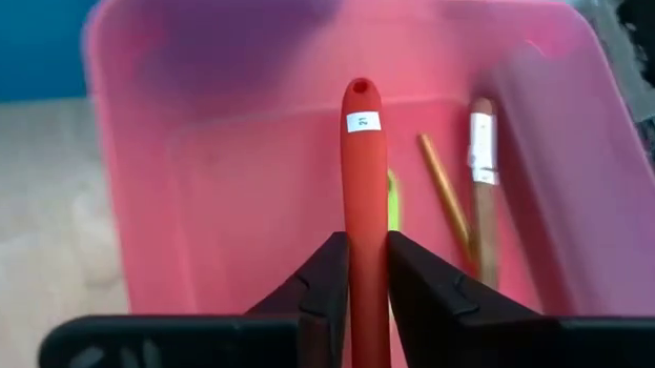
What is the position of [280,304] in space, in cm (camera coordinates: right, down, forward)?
(-0.9, 2.2, 6.2)

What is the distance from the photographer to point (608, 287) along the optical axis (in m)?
0.159

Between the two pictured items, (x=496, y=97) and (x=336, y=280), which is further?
(x=496, y=97)

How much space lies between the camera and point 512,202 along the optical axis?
0.591 ft

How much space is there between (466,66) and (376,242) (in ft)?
0.366

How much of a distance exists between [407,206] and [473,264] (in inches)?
1.65

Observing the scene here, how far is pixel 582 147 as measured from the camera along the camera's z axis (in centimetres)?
15.8

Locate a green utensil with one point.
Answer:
(393,201)

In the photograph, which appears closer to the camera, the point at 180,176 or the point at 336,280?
the point at 336,280

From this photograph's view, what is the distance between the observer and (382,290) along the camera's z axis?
0.305 feet

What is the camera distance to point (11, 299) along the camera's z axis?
111mm

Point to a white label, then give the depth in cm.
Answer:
(361, 121), 10.2 cm

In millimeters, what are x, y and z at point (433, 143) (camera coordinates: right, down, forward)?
(53, -20, 170)

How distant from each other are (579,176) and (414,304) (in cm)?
13.6

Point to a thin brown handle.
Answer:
(446, 196)

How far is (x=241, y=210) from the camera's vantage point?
0.136 meters

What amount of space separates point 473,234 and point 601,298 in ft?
0.229

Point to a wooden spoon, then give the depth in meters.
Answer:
[483, 185], 0.168 meters

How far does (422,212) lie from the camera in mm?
161

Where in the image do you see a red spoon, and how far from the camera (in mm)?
(361, 196), 98 mm

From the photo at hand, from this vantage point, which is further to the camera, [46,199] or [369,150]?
[46,199]

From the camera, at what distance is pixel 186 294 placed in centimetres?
12.2
